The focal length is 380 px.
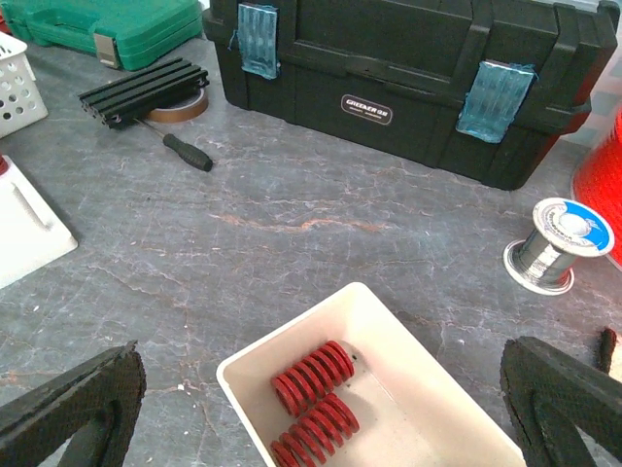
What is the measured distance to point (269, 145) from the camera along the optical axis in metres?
0.454

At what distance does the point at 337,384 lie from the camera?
256 mm

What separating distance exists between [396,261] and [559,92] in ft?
0.672

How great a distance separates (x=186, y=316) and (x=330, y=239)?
14.8 cm

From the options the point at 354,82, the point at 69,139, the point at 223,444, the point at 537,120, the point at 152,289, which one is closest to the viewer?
the point at 223,444

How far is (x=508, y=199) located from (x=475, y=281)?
0.127 meters

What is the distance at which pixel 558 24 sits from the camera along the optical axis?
31.2cm

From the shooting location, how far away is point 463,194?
0.415 m

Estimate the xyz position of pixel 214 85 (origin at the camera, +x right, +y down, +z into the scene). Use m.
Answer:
(-0.134, -0.209, 0.536)

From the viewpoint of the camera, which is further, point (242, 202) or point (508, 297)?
point (242, 202)

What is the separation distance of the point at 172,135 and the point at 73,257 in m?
0.176

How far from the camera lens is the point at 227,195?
0.396 meters

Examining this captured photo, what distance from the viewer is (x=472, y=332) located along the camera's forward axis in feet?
1.015

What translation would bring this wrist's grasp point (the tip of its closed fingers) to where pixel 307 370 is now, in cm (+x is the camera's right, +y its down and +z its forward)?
(-0.1, 5.8, 15.2)

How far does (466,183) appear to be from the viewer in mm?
426

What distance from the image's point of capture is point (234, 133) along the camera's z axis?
18.31 inches

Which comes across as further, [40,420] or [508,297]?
[508,297]

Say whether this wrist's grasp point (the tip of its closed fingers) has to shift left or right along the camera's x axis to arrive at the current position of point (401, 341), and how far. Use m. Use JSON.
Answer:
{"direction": "right", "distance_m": 0.057}

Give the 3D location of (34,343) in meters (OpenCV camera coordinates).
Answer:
(-0.207, 0.084, 0.282)

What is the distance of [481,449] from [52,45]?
0.749 m

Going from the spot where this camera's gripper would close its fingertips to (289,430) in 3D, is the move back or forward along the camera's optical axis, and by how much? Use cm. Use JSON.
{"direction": "forward", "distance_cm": 13.5}

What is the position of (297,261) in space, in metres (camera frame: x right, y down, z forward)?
(-0.010, 0.027, 0.346)

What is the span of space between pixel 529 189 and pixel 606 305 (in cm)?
14.8

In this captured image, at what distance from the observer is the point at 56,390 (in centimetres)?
6.8

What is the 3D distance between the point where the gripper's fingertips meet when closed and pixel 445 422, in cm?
17.3

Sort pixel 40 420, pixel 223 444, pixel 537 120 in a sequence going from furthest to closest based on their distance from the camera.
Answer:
pixel 537 120 → pixel 223 444 → pixel 40 420

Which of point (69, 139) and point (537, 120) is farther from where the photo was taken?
point (69, 139)
